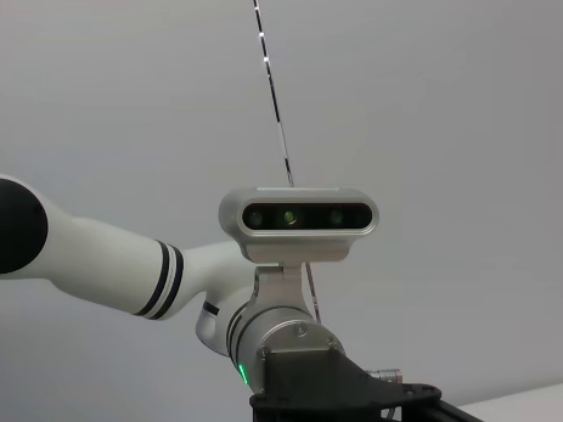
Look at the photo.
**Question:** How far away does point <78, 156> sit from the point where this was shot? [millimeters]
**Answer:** 848 mm

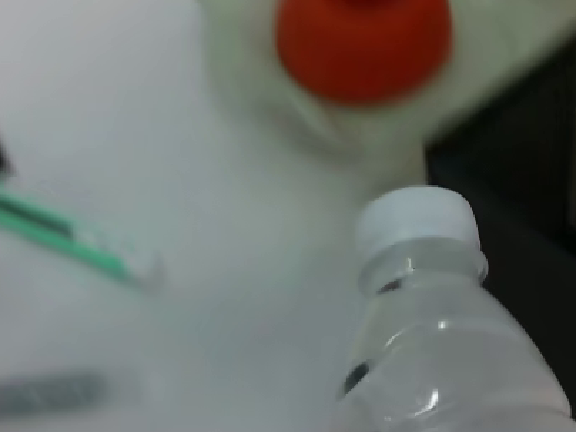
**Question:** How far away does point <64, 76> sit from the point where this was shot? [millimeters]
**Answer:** 489 mm

